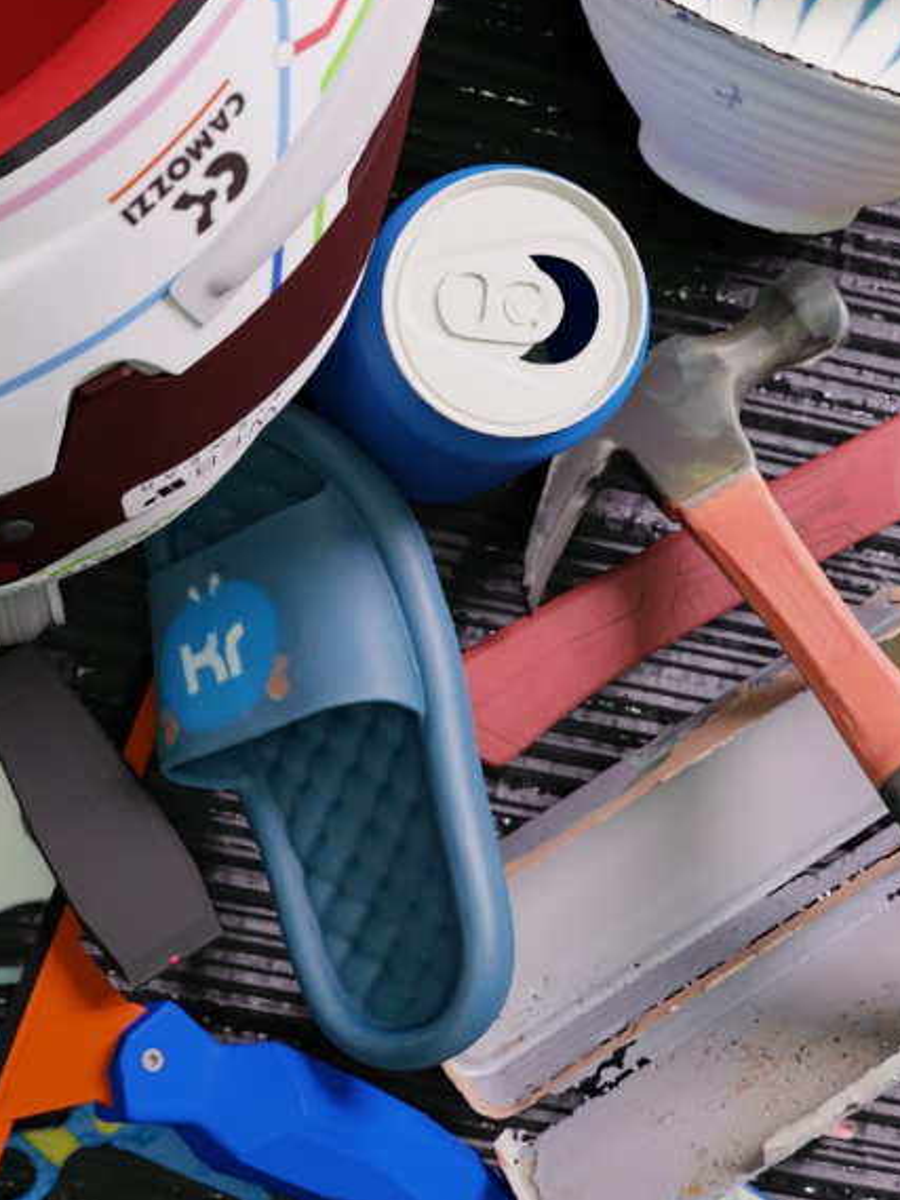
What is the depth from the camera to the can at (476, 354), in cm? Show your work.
Edge pixels: (608, 208), (368, 454)
Physical span across the view ~ 10.1 cm
Span in pixels = sqrt((608 - 368)**2 + (454 - 208)**2) = 344 px
Focal length ~ 1930 px
Depth = focal length * physical span / span in pixels = 1930 * 10.1 / 344 = 56.7 cm
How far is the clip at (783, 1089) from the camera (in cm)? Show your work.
Edge pixels: (713, 1093), (874, 1092)
Physical span across the view ~ 5.4 cm
Span in pixels = sqrt((874 - 713)**2 + (1093 - 1092)**2) = 161 px
Depth = focal length * physical span / span in pixels = 1930 * 5.4 / 161 = 64.7 cm
